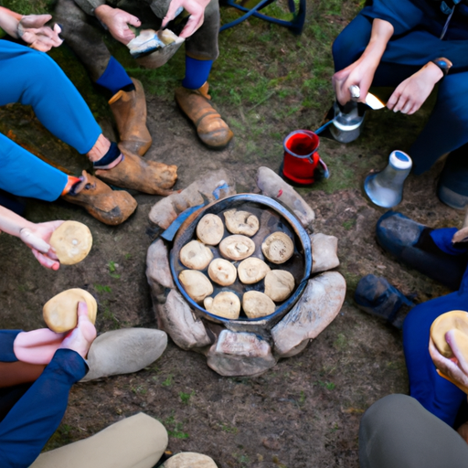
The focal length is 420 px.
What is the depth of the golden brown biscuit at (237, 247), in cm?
222.9
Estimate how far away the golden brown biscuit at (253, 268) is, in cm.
218.8
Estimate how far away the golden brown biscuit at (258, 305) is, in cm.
208.0
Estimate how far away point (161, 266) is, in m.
2.139
